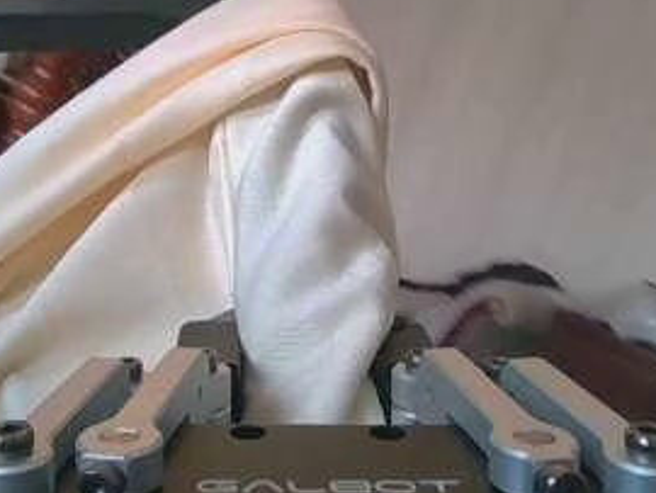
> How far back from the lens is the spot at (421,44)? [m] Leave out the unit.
4.40
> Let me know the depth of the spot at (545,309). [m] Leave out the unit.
3.34
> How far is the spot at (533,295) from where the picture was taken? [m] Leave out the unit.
3.32
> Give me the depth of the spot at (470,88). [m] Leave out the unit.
4.23
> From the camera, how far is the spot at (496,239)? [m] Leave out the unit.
4.07
